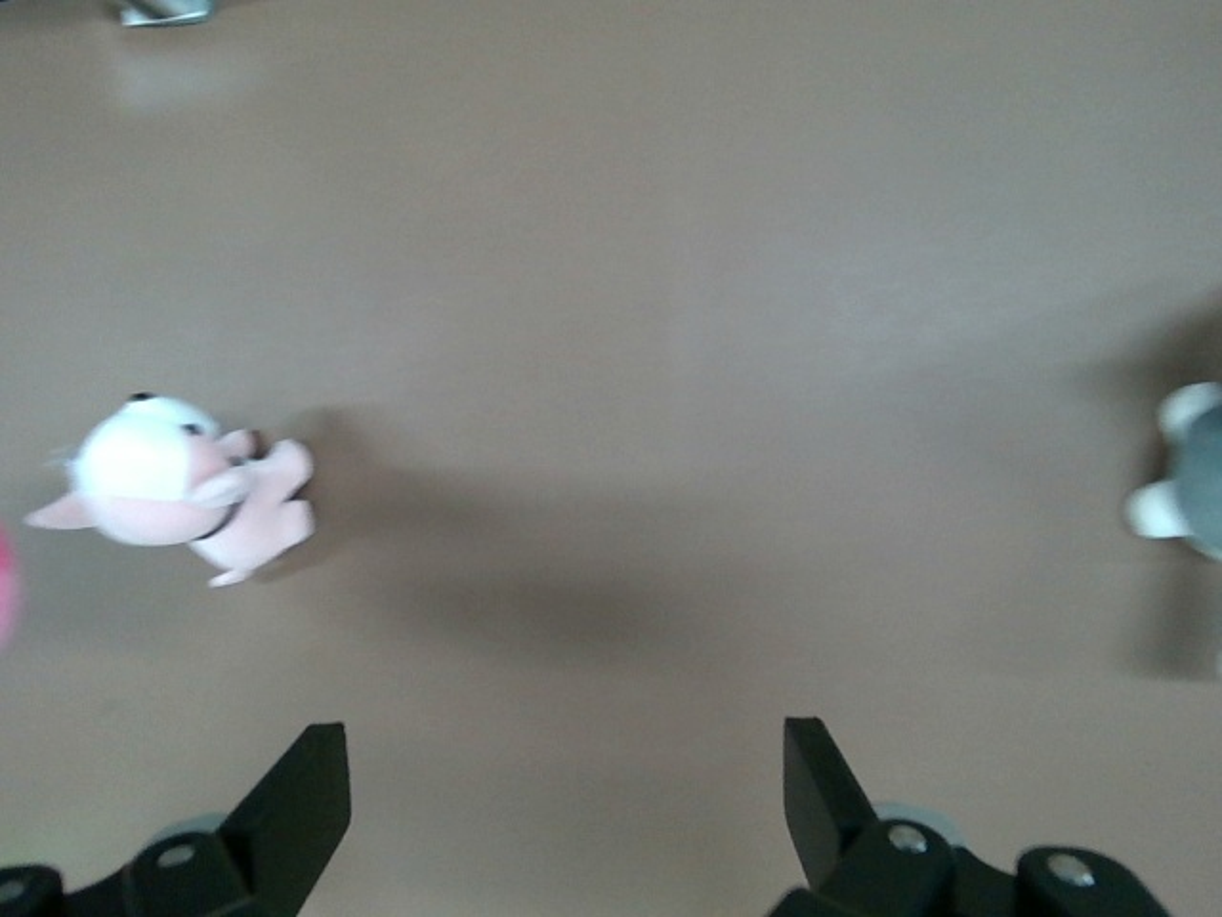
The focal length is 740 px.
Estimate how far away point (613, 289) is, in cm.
60.0
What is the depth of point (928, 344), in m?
0.56
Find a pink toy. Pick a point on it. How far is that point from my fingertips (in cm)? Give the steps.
Where the fingertips would meet: pixel (567, 730), depth ≈ 16.4 cm
Pink toy: pixel (159, 478), depth ≈ 53.0 cm
Ahead = object depth - fingertip depth = 53.0 - 16.4 = 36.6 cm
Right of the fingertips ≈ -31.9 cm
Down from the fingertips ≈ -4.7 cm
Distance = sqrt(ahead^2 + right^2 + down^2) = sqrt(36.6^2 + (-31.9)^2 + (-4.7)^2) = 48.8 cm
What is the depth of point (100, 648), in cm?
74.4
